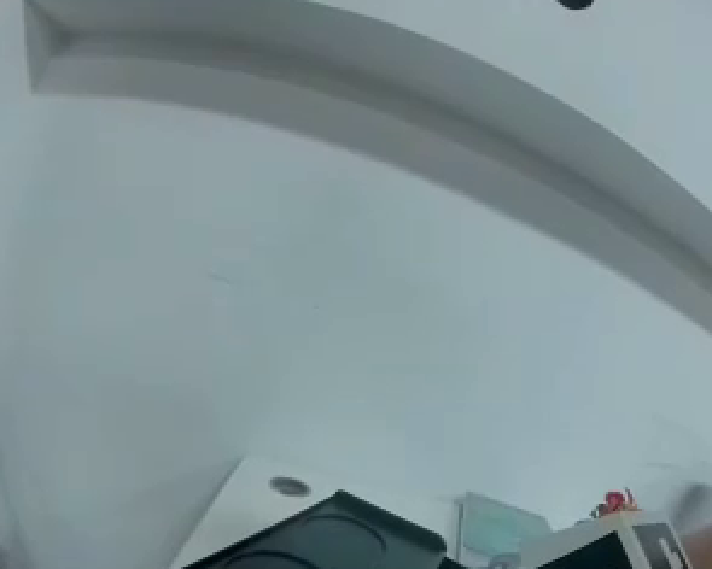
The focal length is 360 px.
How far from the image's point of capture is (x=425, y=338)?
0.64 m

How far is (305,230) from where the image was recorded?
0.65 metres

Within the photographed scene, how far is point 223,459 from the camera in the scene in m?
0.59

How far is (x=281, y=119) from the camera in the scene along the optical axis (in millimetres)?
671

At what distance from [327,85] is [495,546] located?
32.54 inches

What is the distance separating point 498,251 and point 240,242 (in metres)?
0.46

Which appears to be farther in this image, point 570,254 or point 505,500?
point 570,254

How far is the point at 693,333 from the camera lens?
683 mm

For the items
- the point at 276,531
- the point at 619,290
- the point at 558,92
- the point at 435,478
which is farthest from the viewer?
the point at 619,290

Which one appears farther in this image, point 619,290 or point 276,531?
point 619,290

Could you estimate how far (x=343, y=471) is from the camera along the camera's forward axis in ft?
1.96

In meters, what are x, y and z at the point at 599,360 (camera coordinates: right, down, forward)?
(0.509, 0.132, 0.655)

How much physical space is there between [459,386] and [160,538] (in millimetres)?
664

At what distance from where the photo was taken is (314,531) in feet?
0.93

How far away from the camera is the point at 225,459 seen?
1.936 feet

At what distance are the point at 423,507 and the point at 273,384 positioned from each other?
1.134ft

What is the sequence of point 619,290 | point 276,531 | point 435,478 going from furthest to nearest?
point 619,290, point 435,478, point 276,531

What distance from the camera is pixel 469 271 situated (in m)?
0.66

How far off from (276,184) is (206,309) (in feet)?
0.80

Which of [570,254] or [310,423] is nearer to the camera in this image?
[310,423]

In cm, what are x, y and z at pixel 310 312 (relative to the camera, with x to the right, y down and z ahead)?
(-7.8, 4.6, 63.1)

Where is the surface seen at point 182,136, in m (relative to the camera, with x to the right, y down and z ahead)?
(-0.309, -0.278, 0.659)

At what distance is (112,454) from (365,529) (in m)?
0.55
